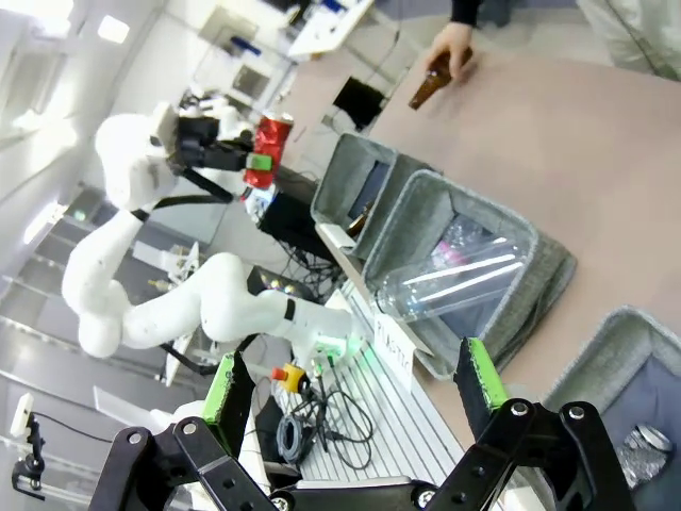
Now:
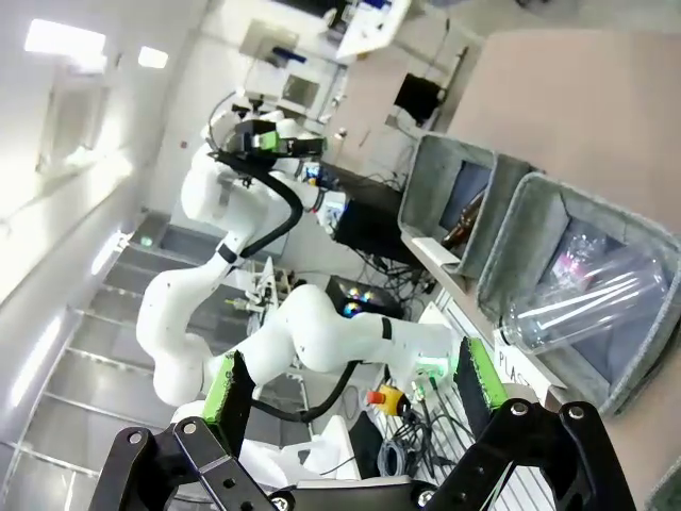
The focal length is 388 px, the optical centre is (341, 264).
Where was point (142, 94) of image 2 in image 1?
[97, 66]
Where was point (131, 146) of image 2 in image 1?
[78, 116]
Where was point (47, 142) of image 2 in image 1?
[1, 100]
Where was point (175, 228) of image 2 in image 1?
[107, 204]
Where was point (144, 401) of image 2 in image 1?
[63, 374]
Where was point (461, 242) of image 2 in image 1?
[361, 229]
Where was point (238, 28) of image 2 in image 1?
[202, 12]
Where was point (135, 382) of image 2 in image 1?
[56, 355]
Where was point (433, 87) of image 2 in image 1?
[375, 94]
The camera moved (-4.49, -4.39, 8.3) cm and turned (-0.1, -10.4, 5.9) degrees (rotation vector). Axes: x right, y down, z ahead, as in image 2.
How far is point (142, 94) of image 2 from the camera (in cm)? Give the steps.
In image 1: (97, 66)
Lens distortion: too large to triangulate
Depth by eye ≈ 355.8 cm
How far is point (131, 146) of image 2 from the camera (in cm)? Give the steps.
In image 1: (78, 116)
Lens distortion: too large to triangulate
Depth by eye ≈ 381.0 cm
